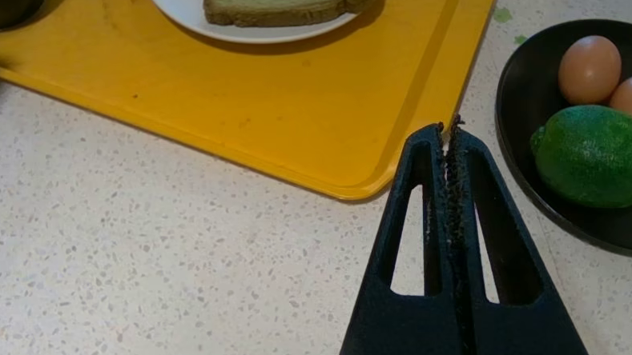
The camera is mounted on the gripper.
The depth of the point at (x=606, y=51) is 33.9 centimetres.
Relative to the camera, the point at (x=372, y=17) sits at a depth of 41.8 centimetres.
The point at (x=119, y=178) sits 36.2 centimetres from the camera.
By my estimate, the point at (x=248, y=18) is 39.2 centimetres from the camera.
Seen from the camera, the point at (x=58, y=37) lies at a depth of 41.4 centimetres.
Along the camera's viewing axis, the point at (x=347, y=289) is 32.2 centimetres out.
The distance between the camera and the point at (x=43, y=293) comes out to 33.0 centimetres.
